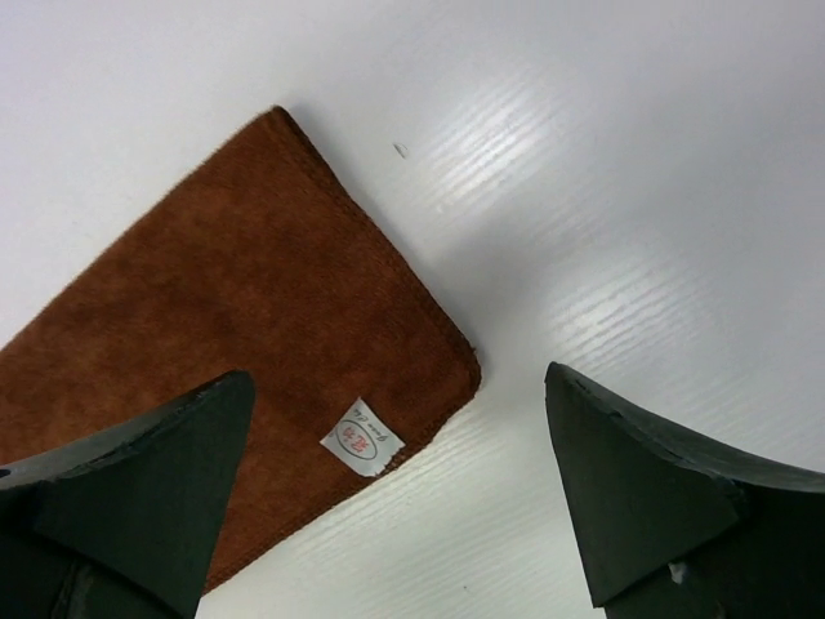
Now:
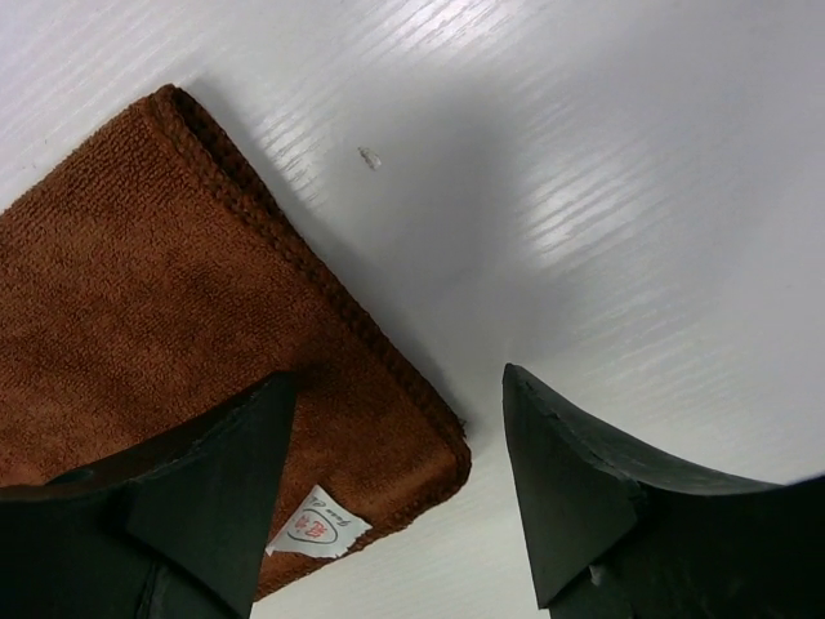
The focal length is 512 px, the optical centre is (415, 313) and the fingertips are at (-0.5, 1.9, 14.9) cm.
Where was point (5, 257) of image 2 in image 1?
[165, 220]
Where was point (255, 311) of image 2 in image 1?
[322, 255]
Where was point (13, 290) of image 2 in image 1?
[164, 247]
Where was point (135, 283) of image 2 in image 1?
[243, 239]
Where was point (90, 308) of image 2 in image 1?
[211, 260]
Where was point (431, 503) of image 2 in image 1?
[451, 412]
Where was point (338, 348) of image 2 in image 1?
[378, 280]
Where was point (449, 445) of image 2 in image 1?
[463, 361]
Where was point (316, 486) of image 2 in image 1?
[360, 400]
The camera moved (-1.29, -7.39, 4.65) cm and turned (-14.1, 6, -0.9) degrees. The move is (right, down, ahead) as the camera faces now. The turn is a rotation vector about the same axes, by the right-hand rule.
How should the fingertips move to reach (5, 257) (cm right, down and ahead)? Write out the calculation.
Same point in image 1: (165, 220)
Lens distortion: small
Without the rotation = (165, 220) rotated by (14.1, -6, 0.9) degrees = (72, 65)
Shift in y = 65 - 257 = -192 px
Pixels from centre = 65 - 313 = -248 px
Depth = (focal length · move down - pixels from centre · move ahead) / shift = (512 · (-7.39) - (-248) · 4.65) / (-192) = (-3783.68 - (-1153.2)) / (-192) = -2630.48 / (-192) = 13.7 cm
Right of the camera = (x - centre x) · depth / focal length = (5 - 415) · 13.7 / 512 = -11.0 cm
Down from the camera = (y - centre y) · depth / focal length = (257 - 313) · 13.7 / 512 = -1.5 cm
From the fingertips = (right, down, depth) - fingertips = (-11.0, -1.5, 13.7) - (-0.5, 1.9, 14.9) = (-10.5, -3.4, -1.2) cm
Between the fingers? no
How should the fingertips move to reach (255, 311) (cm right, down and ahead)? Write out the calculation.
Same point in image 1: (322, 255)
Lens distortion: small
Without the rotation = (322, 255) rotated by (14.1, -6, 0.9) degrees = (259, 115)
Shift in y = 115 - 311 = -196 px
Pixels from centre = 115 - 313 = -198 px
Depth = (focal length · move down - pixels from centre · move ahead) / shift = (512 · (-7.39) - (-198) · 4.65) / (-196) = (-3783.68 - (-920.7)) / (-196) = -2862.98 / (-196) = 14.6 cm
Right of the camera = (x - centre x) · depth / focal length = (255 - 415) · 14.6 / 512 = -4.6 cm
Down from the camera = (y - centre y) · depth / focal length = (311 - 313) · 14.6 / 512 = -0.1 cm
From the fingertips = (right, down, depth) - fingertips = (-4.6, -0.1, 14.6) - (-0.5, 1.9, 14.9) = (-4.1, -2.0, -0.3) cm
Between the fingers? maybe
